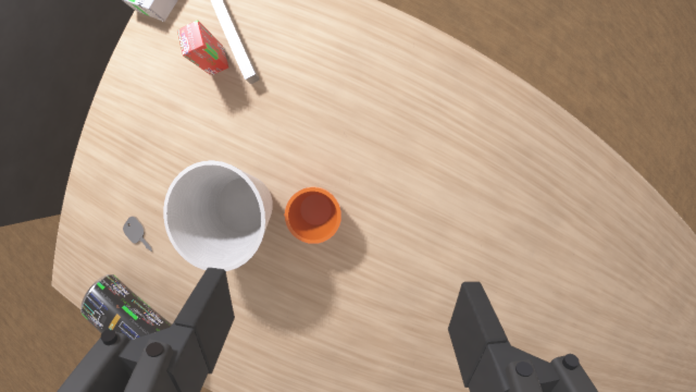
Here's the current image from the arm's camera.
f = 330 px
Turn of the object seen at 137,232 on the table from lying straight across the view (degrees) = 45
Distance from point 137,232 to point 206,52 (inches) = 8.4
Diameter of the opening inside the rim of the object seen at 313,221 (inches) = 1.7
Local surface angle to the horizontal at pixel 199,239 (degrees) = 82
